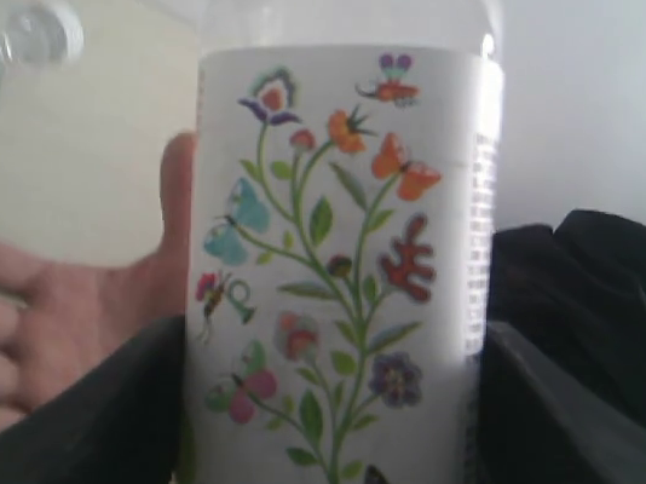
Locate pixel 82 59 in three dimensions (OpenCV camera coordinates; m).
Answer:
(-0.179, -0.136, 0.442)

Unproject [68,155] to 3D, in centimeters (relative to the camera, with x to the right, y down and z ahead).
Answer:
(-16.2, -5.5, 38.0)

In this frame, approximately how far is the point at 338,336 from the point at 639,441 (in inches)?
1.65

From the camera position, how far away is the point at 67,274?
28.4 cm

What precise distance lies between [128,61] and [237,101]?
0.427 meters

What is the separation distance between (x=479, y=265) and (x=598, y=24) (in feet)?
2.129

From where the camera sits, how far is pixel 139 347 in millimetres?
101

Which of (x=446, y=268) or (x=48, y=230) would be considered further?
(x=48, y=230)

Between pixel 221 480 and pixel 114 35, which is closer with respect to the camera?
pixel 221 480

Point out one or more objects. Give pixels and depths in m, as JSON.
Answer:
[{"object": "flower-label bottle", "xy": [345, 243], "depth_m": 0.092}]

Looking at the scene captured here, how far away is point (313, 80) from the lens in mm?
92

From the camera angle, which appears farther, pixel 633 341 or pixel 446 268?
pixel 633 341

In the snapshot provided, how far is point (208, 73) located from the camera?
0.102m

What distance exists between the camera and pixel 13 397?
24.7cm

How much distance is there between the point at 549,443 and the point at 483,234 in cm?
3.3

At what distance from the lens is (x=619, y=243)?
491 millimetres

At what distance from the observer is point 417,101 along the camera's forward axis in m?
0.091

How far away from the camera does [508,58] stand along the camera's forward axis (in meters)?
0.662
